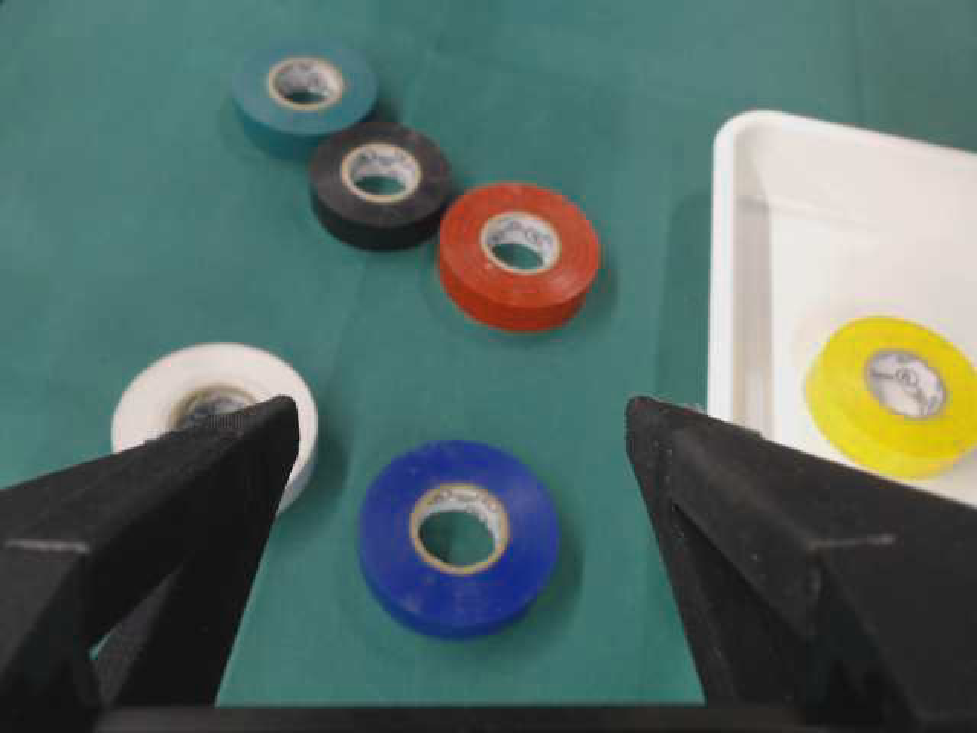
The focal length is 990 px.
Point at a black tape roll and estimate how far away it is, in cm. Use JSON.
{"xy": [361, 217], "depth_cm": 43.7}
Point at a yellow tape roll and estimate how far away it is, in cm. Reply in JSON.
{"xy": [890, 390], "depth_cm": 42.9}
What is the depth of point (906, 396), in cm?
42.7
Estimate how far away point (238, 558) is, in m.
0.130
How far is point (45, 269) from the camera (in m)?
0.420
